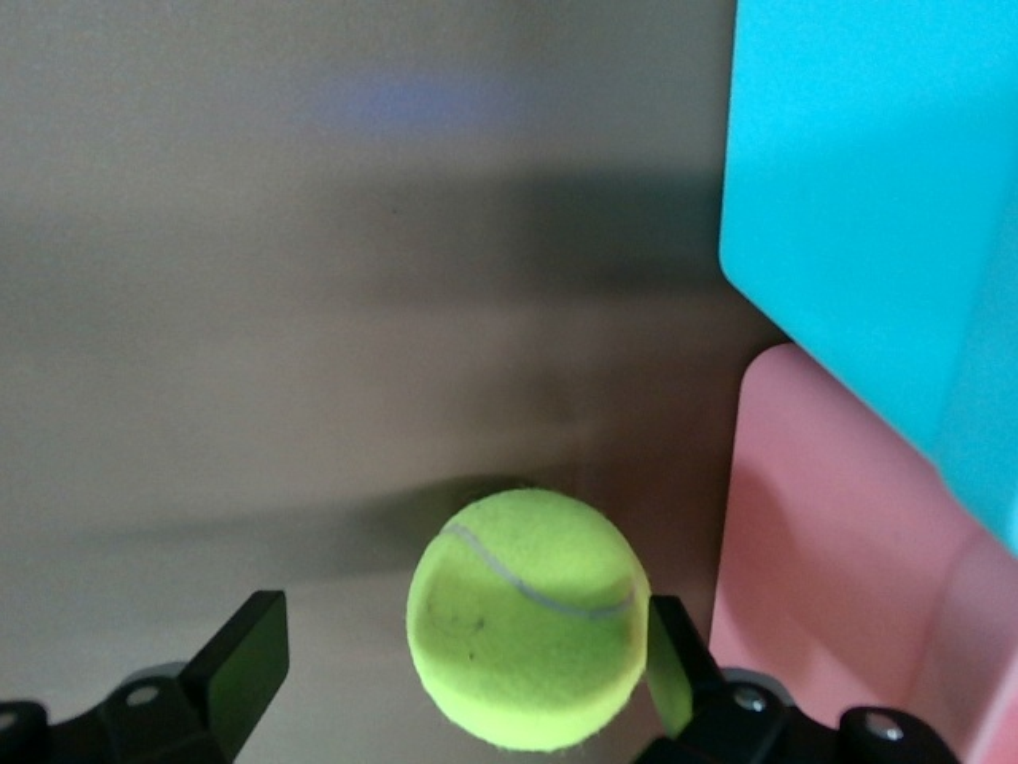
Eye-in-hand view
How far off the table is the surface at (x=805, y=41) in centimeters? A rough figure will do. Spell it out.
Four centimetres
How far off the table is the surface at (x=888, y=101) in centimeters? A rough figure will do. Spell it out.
Six centimetres
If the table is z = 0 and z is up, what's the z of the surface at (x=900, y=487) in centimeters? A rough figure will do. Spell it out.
Seven centimetres
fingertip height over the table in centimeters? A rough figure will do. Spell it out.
Three centimetres
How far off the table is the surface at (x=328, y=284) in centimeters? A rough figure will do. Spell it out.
Zero centimetres
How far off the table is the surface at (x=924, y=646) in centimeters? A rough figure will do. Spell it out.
Nine centimetres
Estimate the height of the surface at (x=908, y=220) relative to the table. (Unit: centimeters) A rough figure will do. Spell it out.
Seven centimetres
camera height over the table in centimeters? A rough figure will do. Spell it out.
Fifteen centimetres
